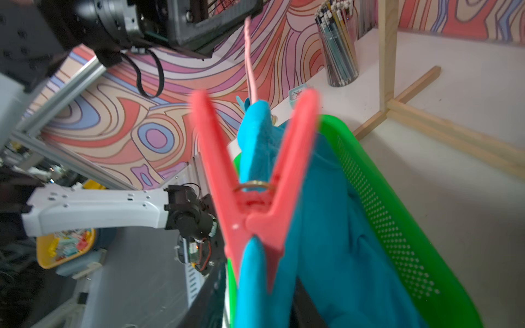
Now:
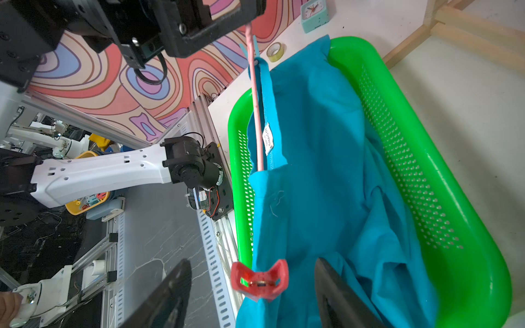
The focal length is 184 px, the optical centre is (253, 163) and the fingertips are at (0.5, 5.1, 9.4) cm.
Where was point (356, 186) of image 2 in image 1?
[343, 235]
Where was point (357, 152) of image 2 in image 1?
[341, 204]
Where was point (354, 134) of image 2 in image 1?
[337, 188]
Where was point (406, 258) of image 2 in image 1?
[398, 309]
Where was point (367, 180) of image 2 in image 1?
[352, 229]
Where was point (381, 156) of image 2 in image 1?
[361, 210]
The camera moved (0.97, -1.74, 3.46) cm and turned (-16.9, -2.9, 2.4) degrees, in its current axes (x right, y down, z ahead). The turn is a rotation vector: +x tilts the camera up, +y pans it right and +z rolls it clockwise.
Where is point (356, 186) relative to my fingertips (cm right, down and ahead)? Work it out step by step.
In image 1: (343, 235)
Lens distortion: small, but non-square pixels can throw off triangulation
Depth ≈ 24.9 cm
Right of the camera ≈ 14.0 cm
Down from the camera ≈ 2.8 cm
From the fingertips = (right, down, depth) - fingertips = (14.0, 2.8, 24.9) - (0.5, 5.1, 9.4) = (13.5, -2.3, 15.5) cm
Is that point where the fingertips would close? no
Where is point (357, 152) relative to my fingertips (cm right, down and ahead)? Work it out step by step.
In image 1: (341, 204)
Lens distortion: small
Corrected for the turn = (341, 204) rotated by (16.9, 2.9, -2.4) degrees = (352, 145)
Disparity in y = 145 - 152 = -7 px, too small to triangulate
Depth ≈ 25.9 cm
Right of the camera ≈ 14.7 cm
Down from the camera ≈ -1.4 cm
From the fingertips = (right, down, depth) - fingertips = (14.7, -1.4, 25.9) - (0.5, 5.1, 9.4) = (14.2, -6.5, 16.5) cm
Is that point where the fingertips would close? no
